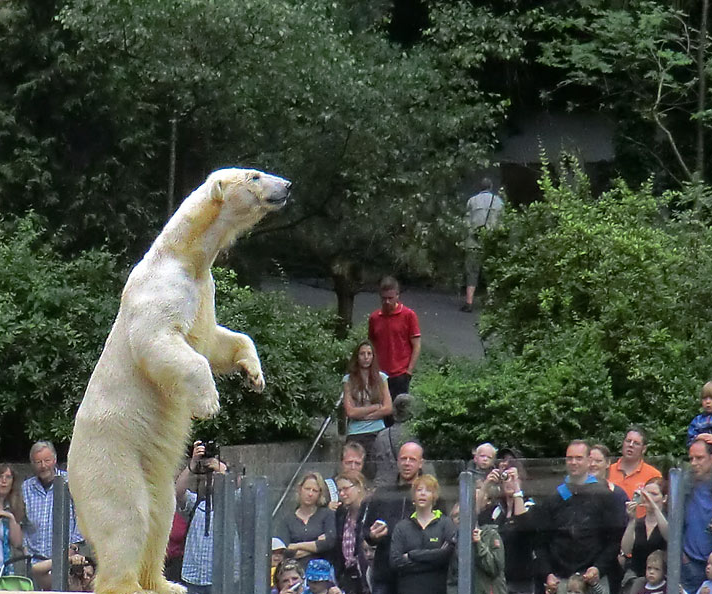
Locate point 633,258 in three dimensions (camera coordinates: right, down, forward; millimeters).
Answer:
(2507, -348, 26853)

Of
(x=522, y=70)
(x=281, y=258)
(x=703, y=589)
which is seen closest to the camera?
(x=703, y=589)

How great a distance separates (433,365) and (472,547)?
13259mm

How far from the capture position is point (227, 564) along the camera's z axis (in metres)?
17.0

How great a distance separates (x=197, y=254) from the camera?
447 inches

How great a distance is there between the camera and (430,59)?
108 ft

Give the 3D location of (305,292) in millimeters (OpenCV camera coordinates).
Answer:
(-618, -55, 36379)

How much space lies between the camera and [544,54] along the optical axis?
1410 inches

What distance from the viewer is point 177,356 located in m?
10.8

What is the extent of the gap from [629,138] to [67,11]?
1094 centimetres

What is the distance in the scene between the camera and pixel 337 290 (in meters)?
33.6

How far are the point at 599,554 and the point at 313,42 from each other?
1382 centimetres

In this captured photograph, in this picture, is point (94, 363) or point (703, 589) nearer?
point (703, 589)

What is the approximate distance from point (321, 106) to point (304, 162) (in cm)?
84

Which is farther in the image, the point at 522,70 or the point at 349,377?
the point at 522,70

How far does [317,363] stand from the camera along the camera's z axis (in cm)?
2753

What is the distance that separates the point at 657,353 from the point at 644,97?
1085cm

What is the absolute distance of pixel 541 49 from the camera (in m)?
37.7

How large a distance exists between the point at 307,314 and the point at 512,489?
474 inches

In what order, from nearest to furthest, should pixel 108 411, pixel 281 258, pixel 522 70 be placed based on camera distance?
pixel 108 411, pixel 281 258, pixel 522 70

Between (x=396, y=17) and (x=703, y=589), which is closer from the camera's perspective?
(x=703, y=589)

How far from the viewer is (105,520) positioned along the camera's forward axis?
11.1m

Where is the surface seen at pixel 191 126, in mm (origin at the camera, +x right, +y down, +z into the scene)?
(-1684, -1745, 30458)
